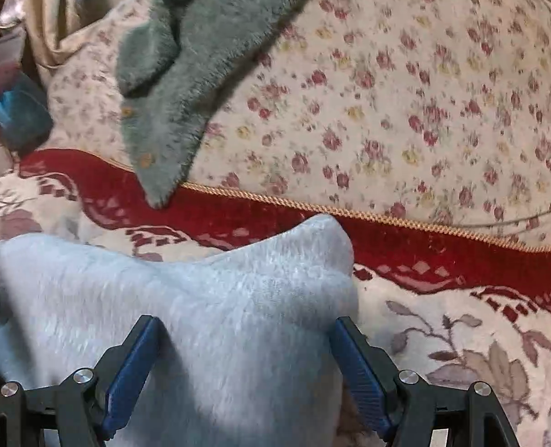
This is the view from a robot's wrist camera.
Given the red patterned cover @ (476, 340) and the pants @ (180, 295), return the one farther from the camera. red patterned cover
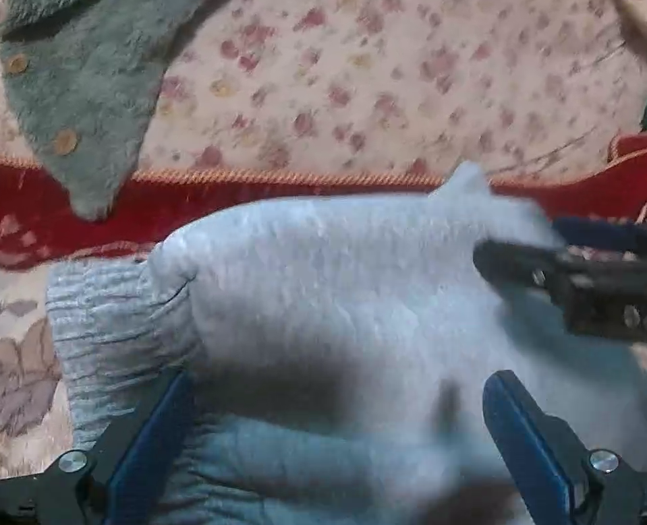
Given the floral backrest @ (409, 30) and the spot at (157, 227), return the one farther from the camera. floral backrest @ (409, 30)
